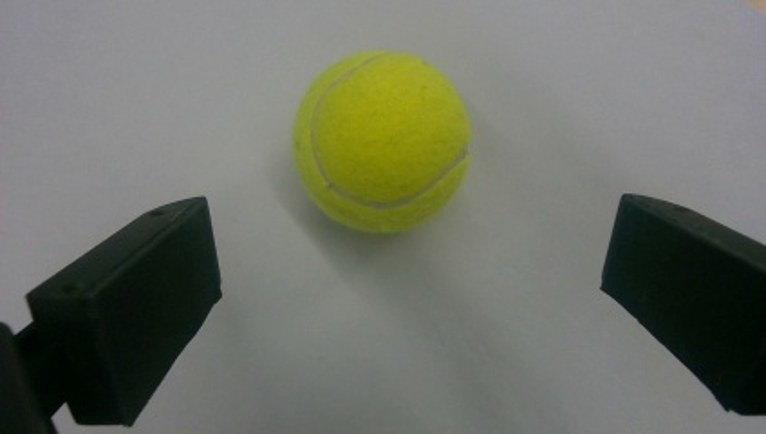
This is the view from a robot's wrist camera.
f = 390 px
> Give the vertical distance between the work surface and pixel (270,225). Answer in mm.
0 mm.
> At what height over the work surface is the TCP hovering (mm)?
58 mm.
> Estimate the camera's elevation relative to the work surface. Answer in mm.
167 mm.
